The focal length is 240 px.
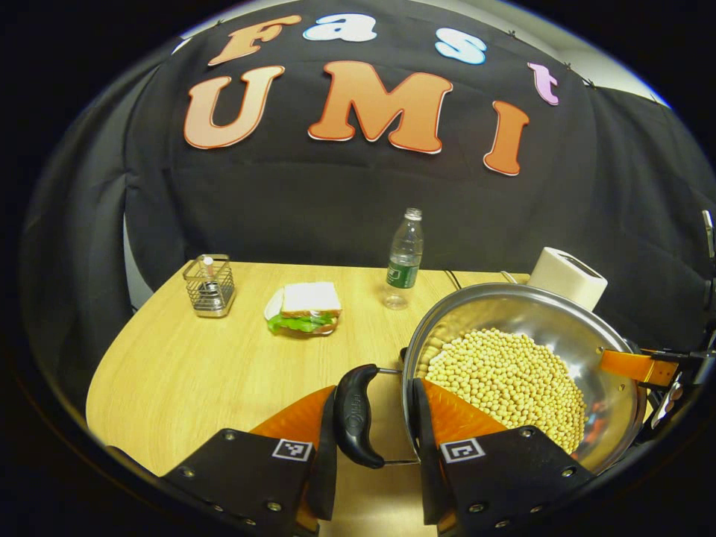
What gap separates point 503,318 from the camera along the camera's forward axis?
23.4 cm

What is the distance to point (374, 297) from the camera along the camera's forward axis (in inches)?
20.52

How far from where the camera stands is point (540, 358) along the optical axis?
0.642ft

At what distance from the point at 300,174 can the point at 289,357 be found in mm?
497

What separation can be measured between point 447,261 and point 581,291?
1.449ft

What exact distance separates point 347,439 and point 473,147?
2.422 feet

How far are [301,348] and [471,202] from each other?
632 millimetres

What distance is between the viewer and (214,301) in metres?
0.39

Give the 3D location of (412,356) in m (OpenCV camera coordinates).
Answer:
(0.037, 0.069, 0.153)

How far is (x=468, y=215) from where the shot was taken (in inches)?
25.76

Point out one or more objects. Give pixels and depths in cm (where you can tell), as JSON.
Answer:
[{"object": "sandwich", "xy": [304, 307], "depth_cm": 40.3}, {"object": "wire basket", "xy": [209, 286]}, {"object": "water bottle", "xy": [405, 257]}, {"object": "steel pot", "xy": [569, 328], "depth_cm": 19.6}, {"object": "wooden table", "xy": [196, 373], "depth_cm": 27.3}]

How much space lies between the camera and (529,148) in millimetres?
519

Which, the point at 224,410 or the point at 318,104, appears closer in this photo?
the point at 224,410

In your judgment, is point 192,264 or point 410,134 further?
point 410,134

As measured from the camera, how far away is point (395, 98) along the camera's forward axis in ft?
1.49

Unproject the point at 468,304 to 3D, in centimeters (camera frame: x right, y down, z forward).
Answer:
(10.8, 4.1, 21.5)

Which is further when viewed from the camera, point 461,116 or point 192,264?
point 461,116

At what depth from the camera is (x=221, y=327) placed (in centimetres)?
38.0
